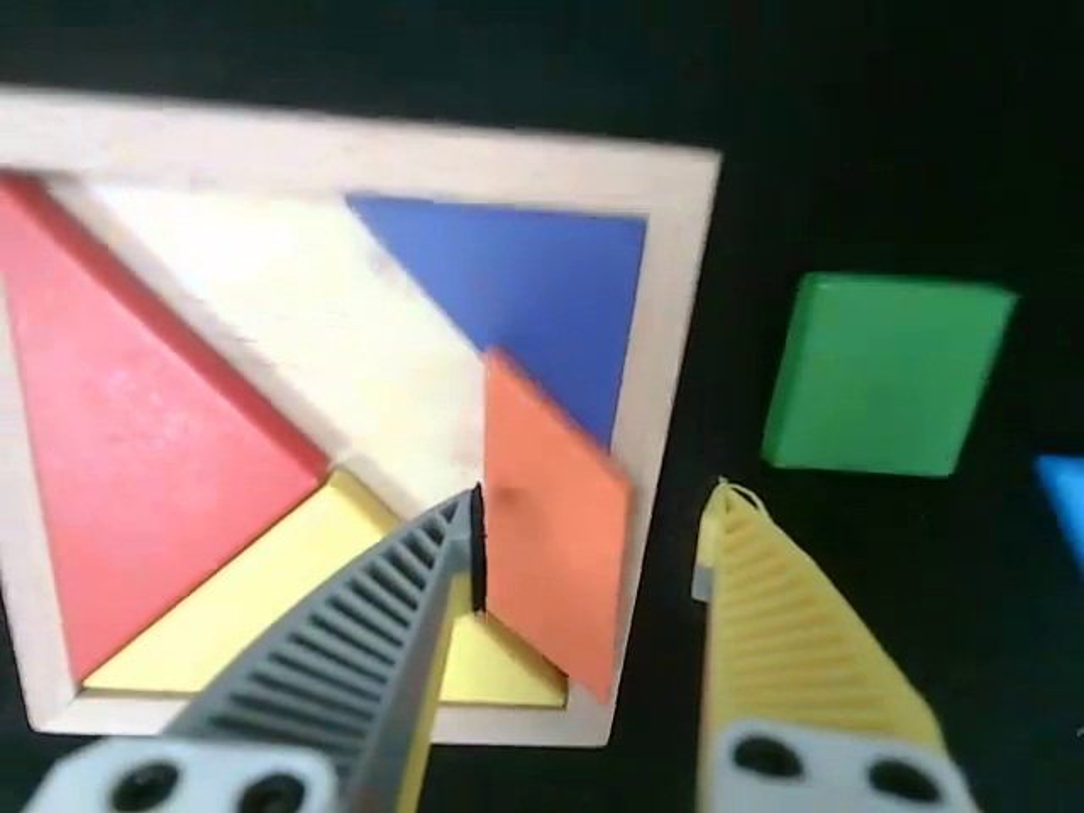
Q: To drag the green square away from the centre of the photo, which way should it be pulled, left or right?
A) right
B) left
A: A
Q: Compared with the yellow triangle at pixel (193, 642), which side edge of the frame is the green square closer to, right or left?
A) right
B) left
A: A
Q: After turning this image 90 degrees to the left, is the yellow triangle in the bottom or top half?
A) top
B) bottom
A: B
